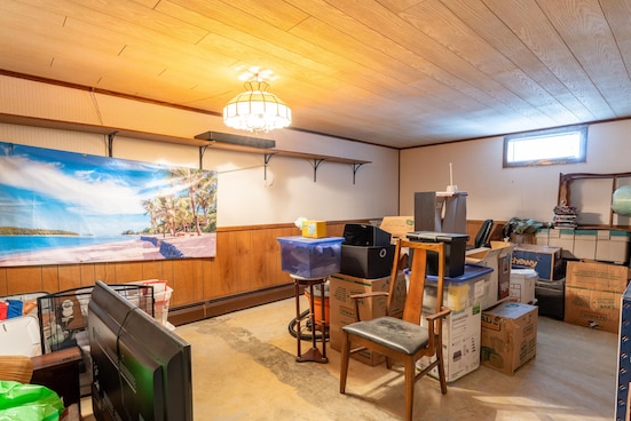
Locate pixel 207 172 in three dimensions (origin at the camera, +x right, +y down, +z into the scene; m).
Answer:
(-1.18, -0.42, 3.87)

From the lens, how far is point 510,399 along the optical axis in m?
2.25

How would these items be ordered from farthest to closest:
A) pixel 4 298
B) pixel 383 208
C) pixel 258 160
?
1. pixel 383 208
2. pixel 258 160
3. pixel 4 298

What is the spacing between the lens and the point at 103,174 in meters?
3.18

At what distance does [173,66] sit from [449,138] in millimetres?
4299

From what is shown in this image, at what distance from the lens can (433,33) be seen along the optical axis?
6.88 feet

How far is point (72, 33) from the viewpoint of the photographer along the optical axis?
2097 millimetres

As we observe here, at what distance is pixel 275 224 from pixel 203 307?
134 centimetres

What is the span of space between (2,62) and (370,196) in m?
4.77

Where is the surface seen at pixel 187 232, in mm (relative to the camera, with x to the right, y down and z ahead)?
(-1356, 241, 3706)

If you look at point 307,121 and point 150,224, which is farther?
point 307,121

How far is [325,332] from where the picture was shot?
2.99m

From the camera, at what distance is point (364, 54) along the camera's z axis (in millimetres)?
2381

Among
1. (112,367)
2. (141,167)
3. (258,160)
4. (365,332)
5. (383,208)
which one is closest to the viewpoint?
(112,367)

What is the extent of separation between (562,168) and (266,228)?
401 centimetres

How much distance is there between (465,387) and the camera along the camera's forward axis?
7.90 feet

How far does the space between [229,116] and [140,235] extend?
5.38 feet

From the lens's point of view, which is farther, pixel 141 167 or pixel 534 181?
pixel 534 181

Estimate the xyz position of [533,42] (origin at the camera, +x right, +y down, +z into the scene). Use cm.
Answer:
(136, -105, 222)

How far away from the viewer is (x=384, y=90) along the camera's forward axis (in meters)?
3.15

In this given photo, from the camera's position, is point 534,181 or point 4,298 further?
point 534,181

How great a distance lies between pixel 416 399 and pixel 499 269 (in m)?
1.39

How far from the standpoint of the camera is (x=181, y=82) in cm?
296
